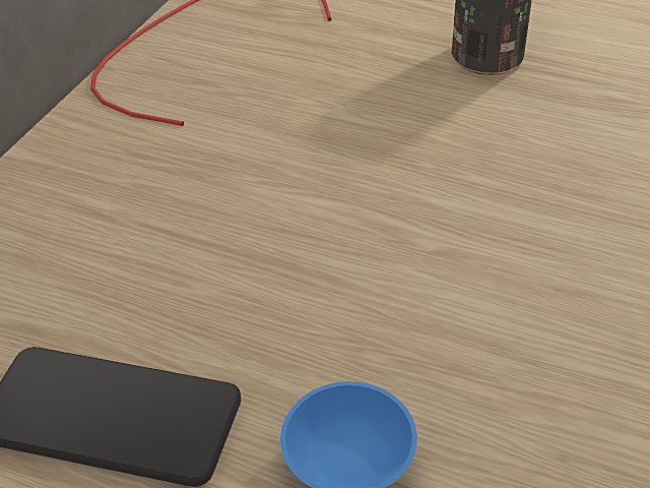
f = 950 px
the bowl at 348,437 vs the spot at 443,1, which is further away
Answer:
The spot at 443,1.
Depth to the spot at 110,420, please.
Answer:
~58.3 cm.
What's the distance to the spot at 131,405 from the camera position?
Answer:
~59.1 cm.
